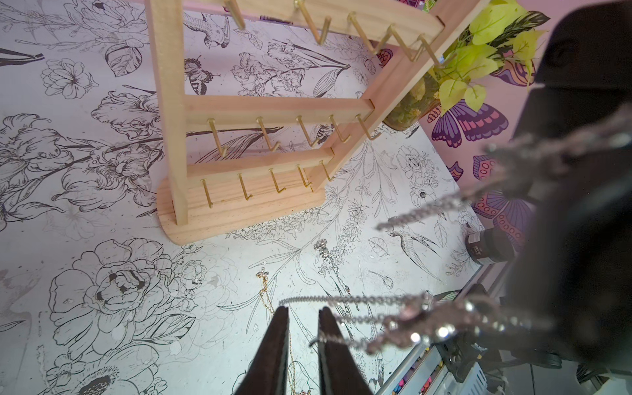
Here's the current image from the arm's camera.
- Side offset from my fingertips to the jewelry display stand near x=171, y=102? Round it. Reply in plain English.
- Measured sideways from the fingers, the position of the jewelry display stand near x=171, y=102 is 0.08 meters left.
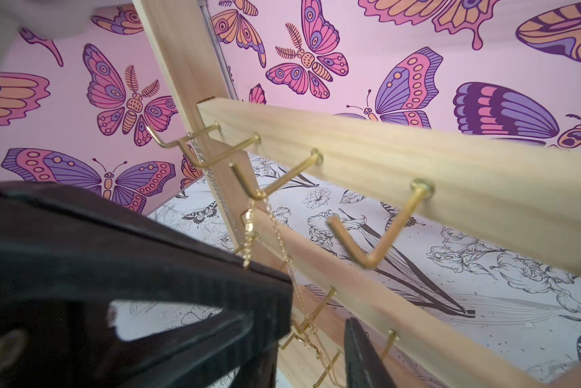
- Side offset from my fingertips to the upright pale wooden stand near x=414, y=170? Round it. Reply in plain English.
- Measured sideways from the fingers, the position of the upright pale wooden stand near x=414, y=170 is 0.03 meters right.
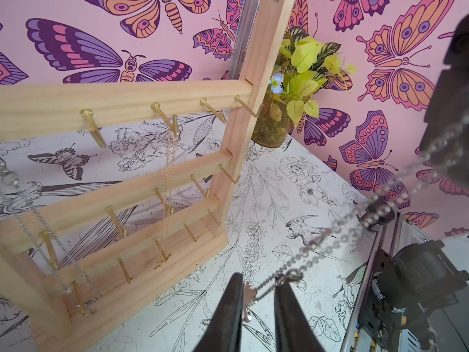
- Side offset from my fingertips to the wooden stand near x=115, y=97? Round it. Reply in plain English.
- Measured sideways from the fingers, the position of the wooden stand near x=115, y=97 is 0.09 meters left.
